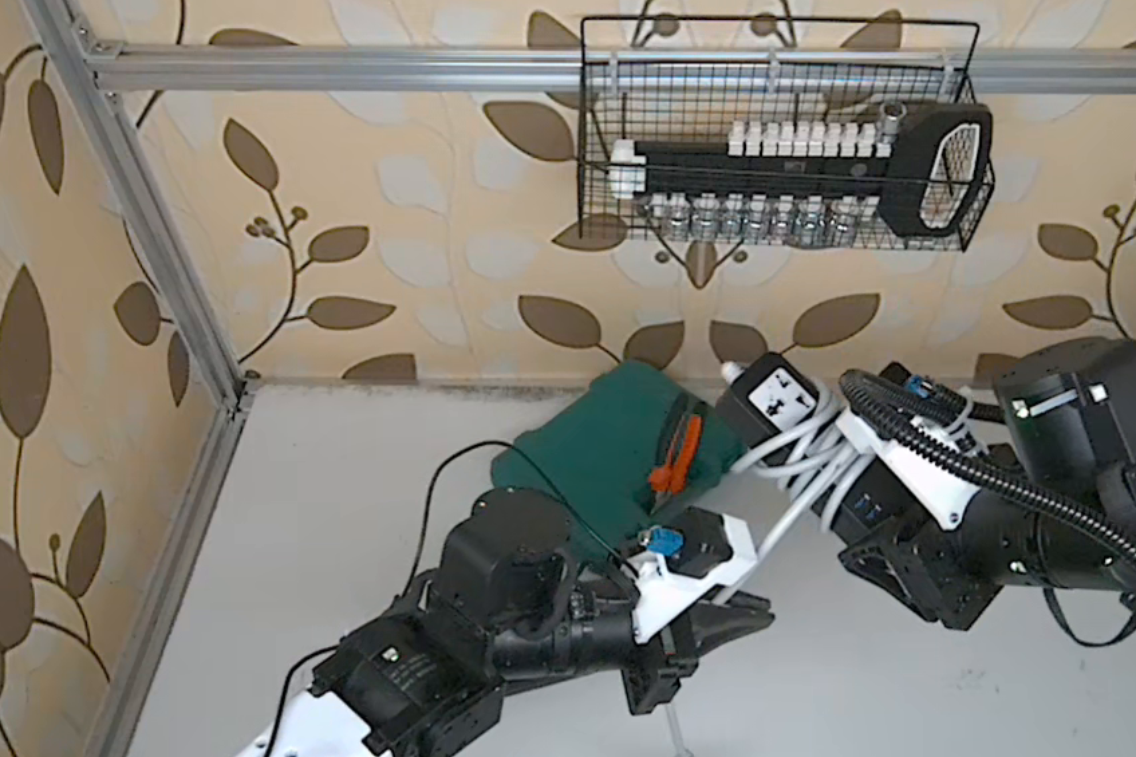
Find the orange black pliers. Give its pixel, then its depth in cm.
(667, 483), 106.9 cm
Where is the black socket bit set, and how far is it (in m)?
(919, 170), 0.855 m
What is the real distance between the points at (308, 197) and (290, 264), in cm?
9.6
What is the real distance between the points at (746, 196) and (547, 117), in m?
0.25
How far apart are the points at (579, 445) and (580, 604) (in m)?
0.53
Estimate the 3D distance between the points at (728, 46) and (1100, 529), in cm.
68.1
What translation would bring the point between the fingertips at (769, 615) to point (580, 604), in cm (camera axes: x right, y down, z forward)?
-12.2, -1.5, -6.6
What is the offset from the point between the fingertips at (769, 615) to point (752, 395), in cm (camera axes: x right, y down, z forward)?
-1.6, -14.3, -3.4
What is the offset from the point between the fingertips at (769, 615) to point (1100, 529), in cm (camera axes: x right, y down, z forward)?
10.8, -6.8, -23.9
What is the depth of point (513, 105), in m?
0.98
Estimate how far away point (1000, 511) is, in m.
0.53
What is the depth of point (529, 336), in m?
1.21
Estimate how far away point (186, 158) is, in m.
1.03
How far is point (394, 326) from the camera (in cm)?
120.1
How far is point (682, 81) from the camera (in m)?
0.94
